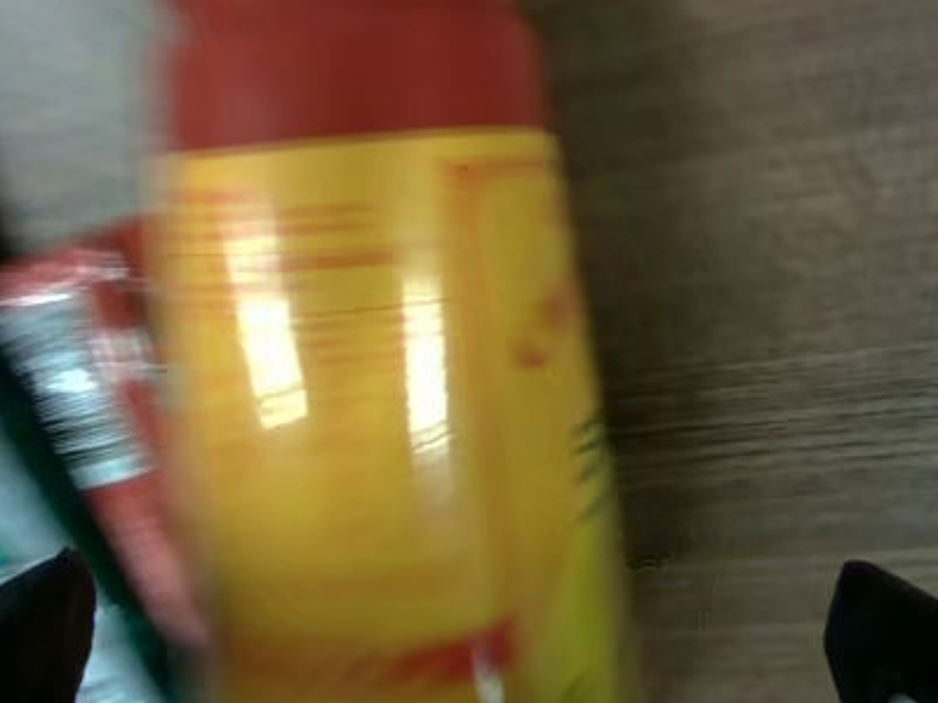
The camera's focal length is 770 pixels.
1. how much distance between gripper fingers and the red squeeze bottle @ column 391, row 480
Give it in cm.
2.9
